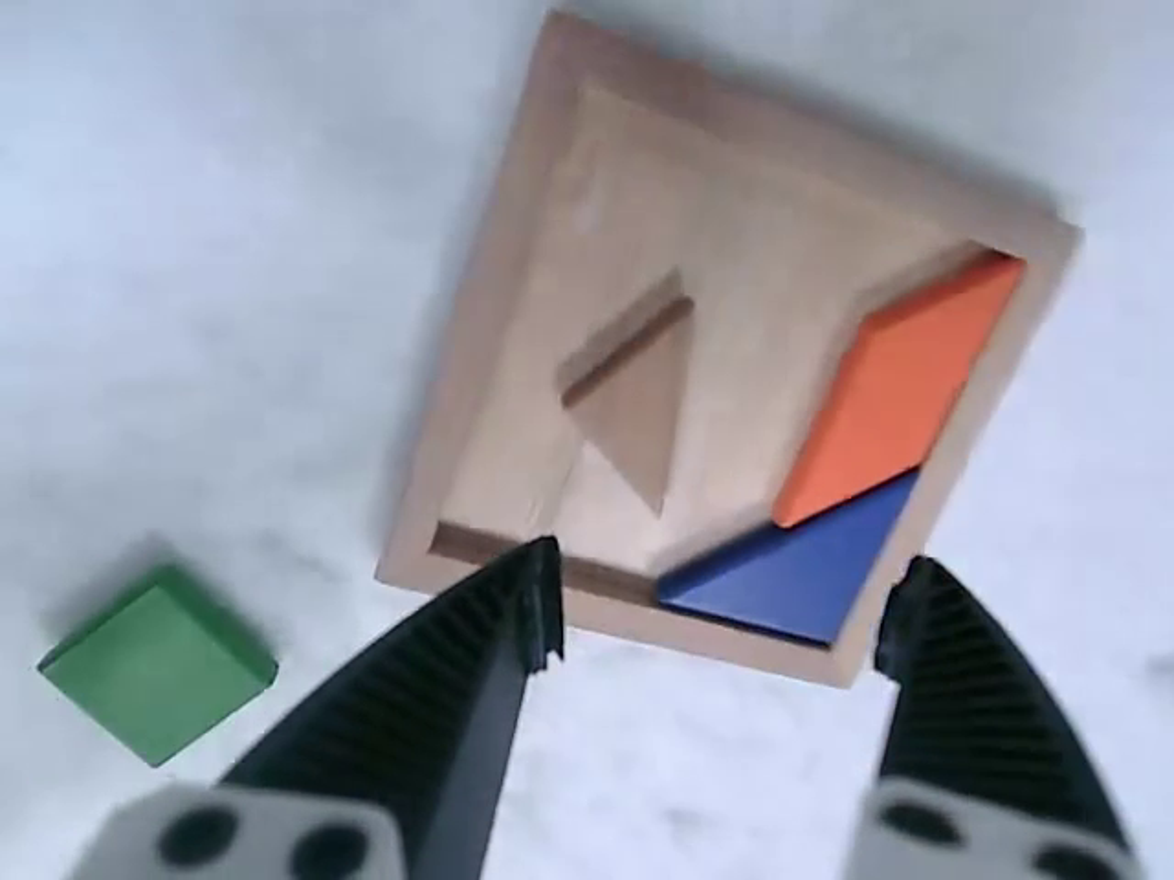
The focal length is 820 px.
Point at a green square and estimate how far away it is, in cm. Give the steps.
Pixel: (156, 660)
Opposite edges: (95, 722), (230, 609)
Size in the image = √((230 - 95)² + (722 - 609)²) = 176 px
Physical size ≈ 3.6 cm
Depth = focal length · physical size / size in the image = 820 · 3.6 / 176 = 16.8 cm
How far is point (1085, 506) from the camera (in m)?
0.214
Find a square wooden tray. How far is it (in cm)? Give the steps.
Pixel: (496, 349)
Opposite edges: (649, 641), (819, 103)
Size in the image = √((819 - 649)² + (641 - 103)²) = 564 px
Physical size ≈ 12.4 cm
Depth = focal length · physical size / size in the image = 820 · 12.4 / 564 = 18.0 cm
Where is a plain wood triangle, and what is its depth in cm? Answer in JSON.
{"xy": [633, 385], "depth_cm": 17.9}
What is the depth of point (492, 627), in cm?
10.6
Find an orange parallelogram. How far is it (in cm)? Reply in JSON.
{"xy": [899, 395], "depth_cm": 18.6}
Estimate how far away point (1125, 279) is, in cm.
19.1
